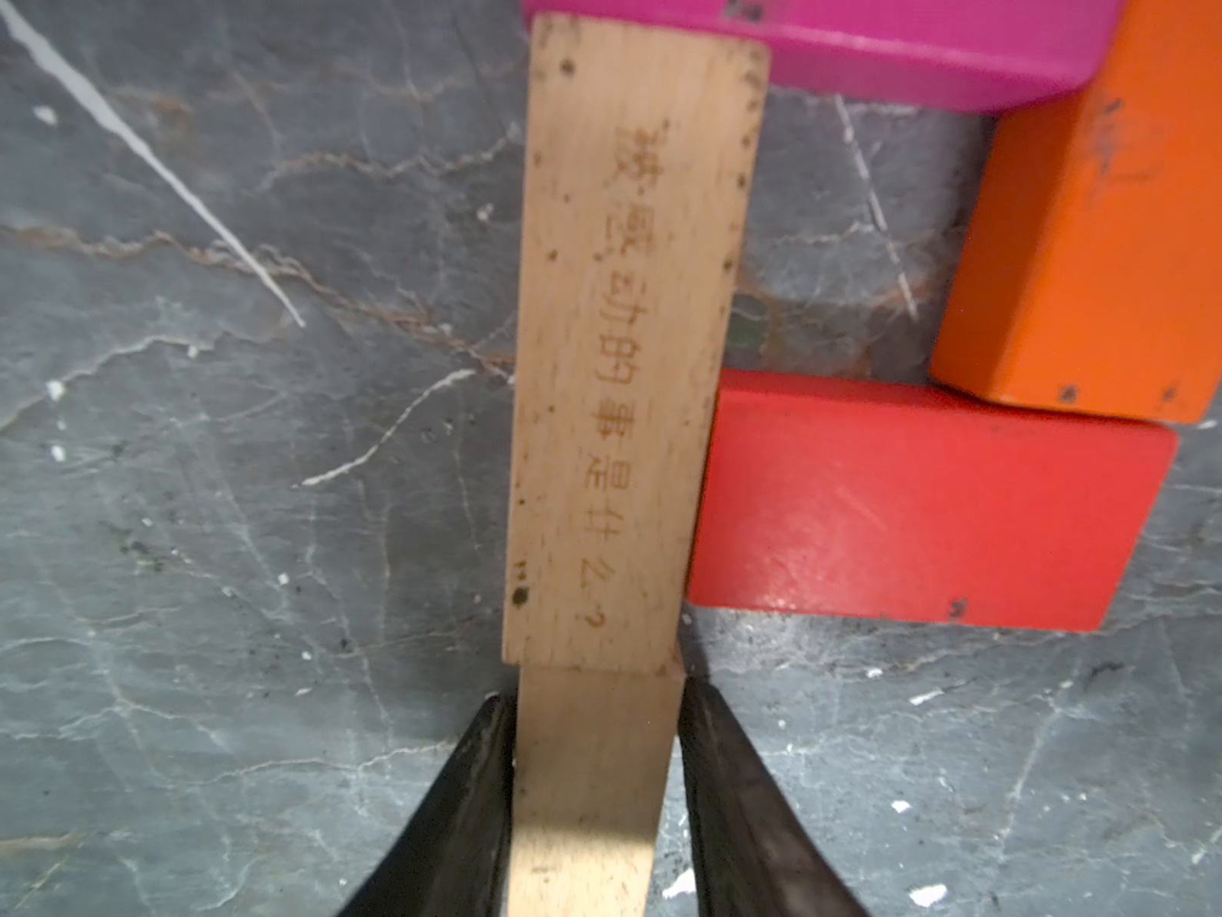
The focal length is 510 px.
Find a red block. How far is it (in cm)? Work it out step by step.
Position in the image: (916, 502)
Edge pixels: (705, 487), (1144, 525)
Size in pixels = √((1144 - 705)² + (525 - 487)²) = 441 px
Real size ≈ 5.9 cm
Distance from the camera = focal length × real size / size in pixels = 510 × 5.9 / 441 = 6.8 cm
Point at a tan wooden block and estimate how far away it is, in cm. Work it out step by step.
Position in the image: (595, 785)
Edge pixels: (514, 790), (663, 799)
Size in pixels = √((663 - 514)² + (799 - 790)²) = 149 px
Real size ≈ 2.4 cm
Distance from the camera = focal length × real size / size in pixels = 510 × 2.4 / 149 = 8.2 cm
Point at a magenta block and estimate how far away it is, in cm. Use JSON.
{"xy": [858, 47], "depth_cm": 5.1}
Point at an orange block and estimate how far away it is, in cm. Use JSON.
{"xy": [1137, 215], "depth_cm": 5.6}
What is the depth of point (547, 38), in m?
0.051
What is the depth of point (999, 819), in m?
0.105
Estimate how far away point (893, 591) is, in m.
0.070
